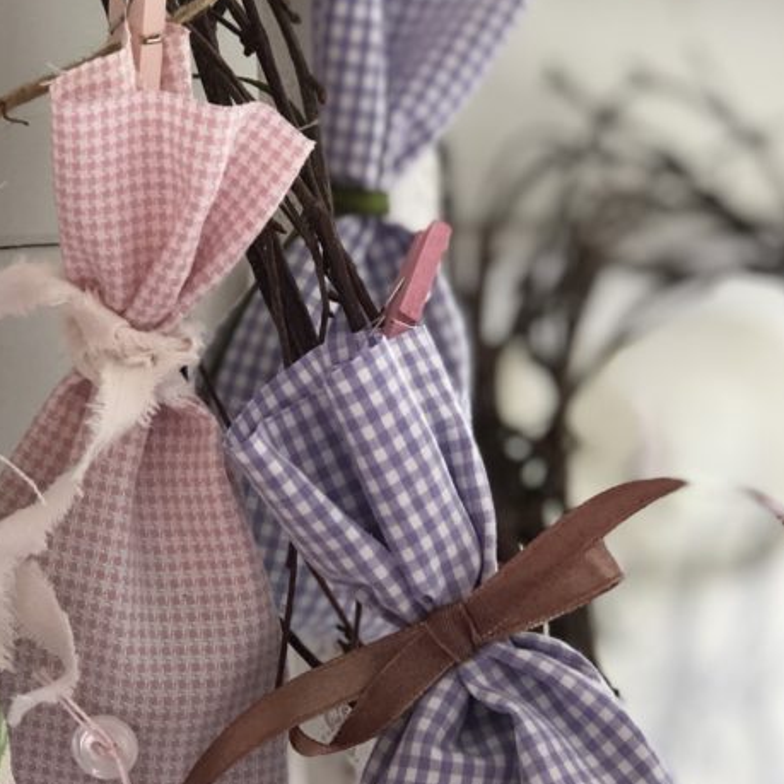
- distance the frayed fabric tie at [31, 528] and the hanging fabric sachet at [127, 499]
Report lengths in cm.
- Roughly 2.3 centimeters.
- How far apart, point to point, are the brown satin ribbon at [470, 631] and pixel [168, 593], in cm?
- My estimate is 5.8 centimeters.
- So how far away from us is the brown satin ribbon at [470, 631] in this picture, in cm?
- Around 47.3 centimeters.
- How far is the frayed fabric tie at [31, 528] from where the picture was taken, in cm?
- I'd say 47.2 centimeters.
